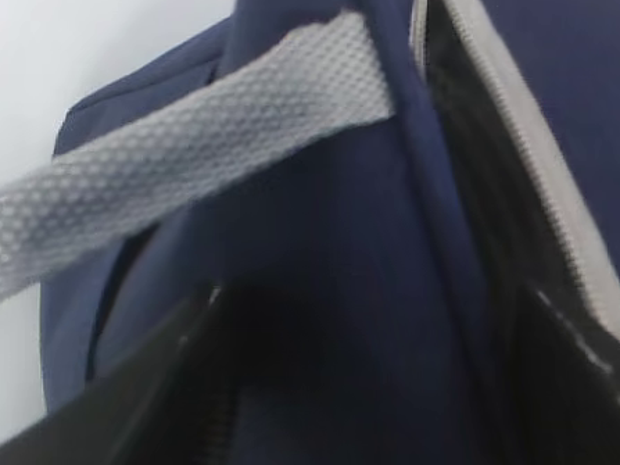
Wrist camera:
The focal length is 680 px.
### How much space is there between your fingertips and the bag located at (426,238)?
approximately 0.027 m

